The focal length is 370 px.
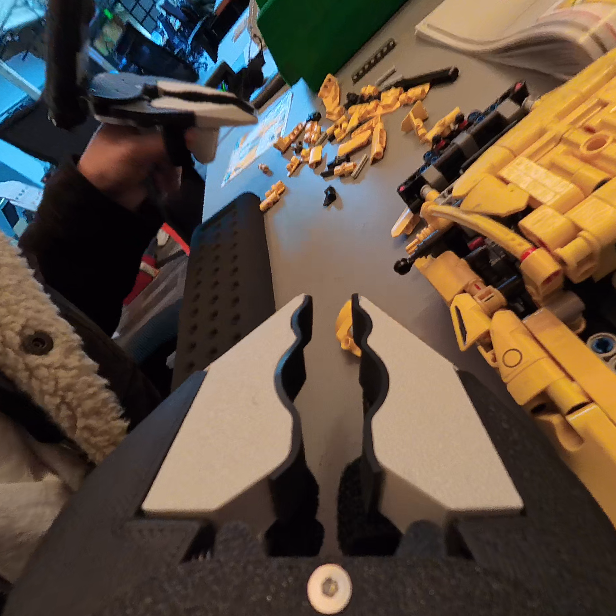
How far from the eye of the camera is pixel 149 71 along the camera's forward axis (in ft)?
9.551

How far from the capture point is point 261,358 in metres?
0.100

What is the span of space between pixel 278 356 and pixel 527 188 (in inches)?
3.55

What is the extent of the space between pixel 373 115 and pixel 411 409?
0.346 metres

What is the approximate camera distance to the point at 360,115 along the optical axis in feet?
1.198

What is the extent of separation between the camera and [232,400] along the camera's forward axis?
0.283ft

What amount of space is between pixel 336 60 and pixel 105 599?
21.94 inches

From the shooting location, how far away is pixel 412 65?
36.0 centimetres

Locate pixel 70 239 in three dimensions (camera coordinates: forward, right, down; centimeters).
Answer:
(43.0, -25.5, -7.1)

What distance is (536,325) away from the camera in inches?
4.15

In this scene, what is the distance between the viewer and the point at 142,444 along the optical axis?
76 mm

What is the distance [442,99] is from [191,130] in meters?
0.251

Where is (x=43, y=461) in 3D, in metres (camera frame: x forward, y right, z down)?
(0.266, -0.185, 0.110)

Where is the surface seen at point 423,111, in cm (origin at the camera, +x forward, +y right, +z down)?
(29.3, 9.3, -15.1)

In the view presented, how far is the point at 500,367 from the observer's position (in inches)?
4.26

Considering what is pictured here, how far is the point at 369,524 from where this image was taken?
15.6cm

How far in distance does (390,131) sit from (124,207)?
30.5 cm
